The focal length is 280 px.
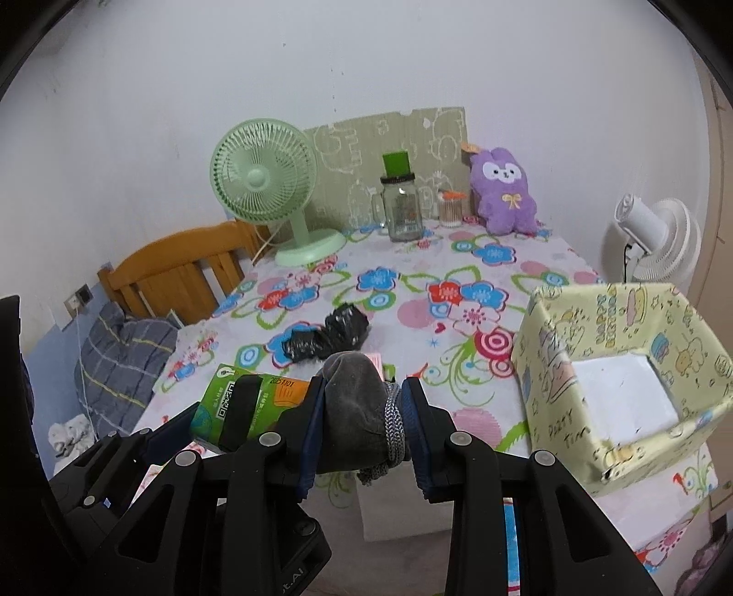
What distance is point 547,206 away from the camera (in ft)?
1.951

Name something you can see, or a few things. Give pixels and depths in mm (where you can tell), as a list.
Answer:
- open yellow patterned box (614, 367)
- rolled grey sock (358, 408): 108 mm
- white fan (655, 239)

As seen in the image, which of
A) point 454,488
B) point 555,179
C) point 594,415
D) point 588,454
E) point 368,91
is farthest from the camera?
point 555,179

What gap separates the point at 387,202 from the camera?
0.535 metres

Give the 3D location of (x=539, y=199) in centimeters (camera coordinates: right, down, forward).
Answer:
(45.9, -30.1, 59.0)

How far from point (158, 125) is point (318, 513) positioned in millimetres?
1005

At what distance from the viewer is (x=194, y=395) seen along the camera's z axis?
12.71 inches

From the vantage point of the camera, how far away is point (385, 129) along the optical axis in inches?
21.93

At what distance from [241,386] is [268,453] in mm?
84

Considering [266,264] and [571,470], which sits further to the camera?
[266,264]

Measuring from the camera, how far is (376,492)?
7.64 inches

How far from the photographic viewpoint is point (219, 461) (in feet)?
0.224

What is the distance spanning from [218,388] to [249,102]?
2.373 feet

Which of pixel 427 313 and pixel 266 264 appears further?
pixel 266 264

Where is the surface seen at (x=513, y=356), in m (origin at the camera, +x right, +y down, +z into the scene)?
(0.147, 0.042, 0.249)

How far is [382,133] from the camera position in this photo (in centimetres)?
56.2

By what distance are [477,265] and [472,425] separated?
297 millimetres

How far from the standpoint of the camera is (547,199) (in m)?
0.583
